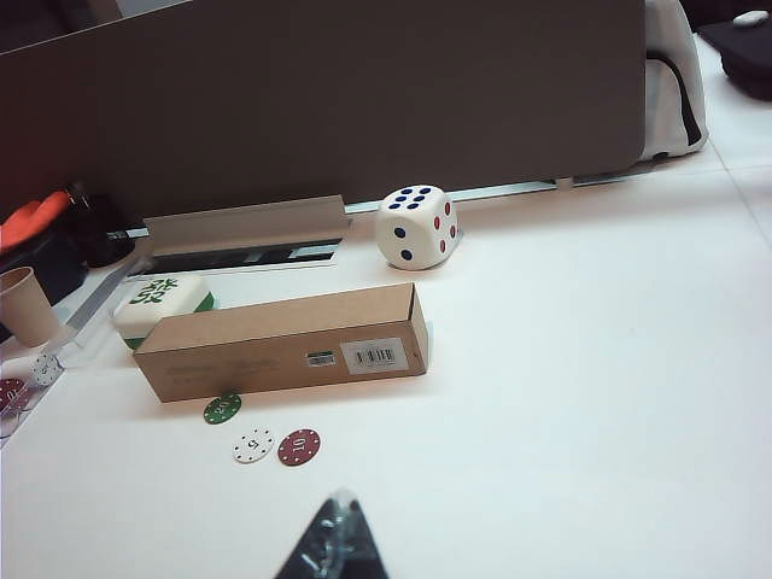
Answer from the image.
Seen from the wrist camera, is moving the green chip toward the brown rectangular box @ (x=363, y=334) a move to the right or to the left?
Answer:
right
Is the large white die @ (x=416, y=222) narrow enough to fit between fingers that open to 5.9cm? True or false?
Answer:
False.
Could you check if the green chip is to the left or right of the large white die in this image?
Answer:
left
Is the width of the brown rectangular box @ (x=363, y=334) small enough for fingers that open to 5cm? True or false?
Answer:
False.
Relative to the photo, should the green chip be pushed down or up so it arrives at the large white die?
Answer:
up
